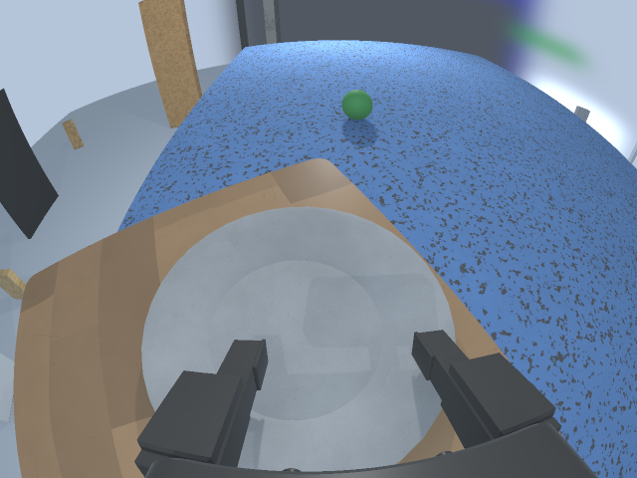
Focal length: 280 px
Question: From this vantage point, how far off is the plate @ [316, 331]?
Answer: roughly 0.150 m

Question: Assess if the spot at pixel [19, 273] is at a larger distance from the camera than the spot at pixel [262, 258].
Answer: yes

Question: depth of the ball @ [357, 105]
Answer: roughly 0.305 m

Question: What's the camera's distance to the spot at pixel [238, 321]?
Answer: roughly 0.154 m

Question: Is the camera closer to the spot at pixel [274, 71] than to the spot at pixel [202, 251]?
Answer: no

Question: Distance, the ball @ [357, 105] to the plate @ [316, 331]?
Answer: roughly 0.267 m

